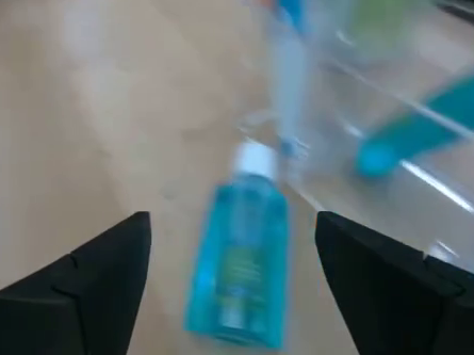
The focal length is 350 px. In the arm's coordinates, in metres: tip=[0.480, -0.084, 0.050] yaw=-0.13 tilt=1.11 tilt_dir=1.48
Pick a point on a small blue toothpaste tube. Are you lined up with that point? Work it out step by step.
Small blue toothpaste tube: pixel (237, 259)
Spot straight below the gripper: (234, 272)
Error right in the image ≈ 0.001 m
Error up in the image ≈ 0.005 m
Image right, in the arm's axes = (cos(yaw), sin(yaw)) = (cos(-0.13), sin(-0.13)) = (0.992, -0.130)
Image up, in the arm's axes = (-sin(yaw), cos(yaw)) = (0.130, 0.992)
Move = error right * image right + error up * image up = 0.001 * (0.992, -0.130) + 0.005 * (0.130, 0.992) = (0.002, 0.005) m
New position = tip + move = (0.480, -0.084) + (0.002, 0.005) = (0.482, -0.079) m
Length of the move = sqrt(0.002^2 + 0.005^2) = 0.005 m
Lined up (within 0.02 m)? 0.005 < 0.02, so yes
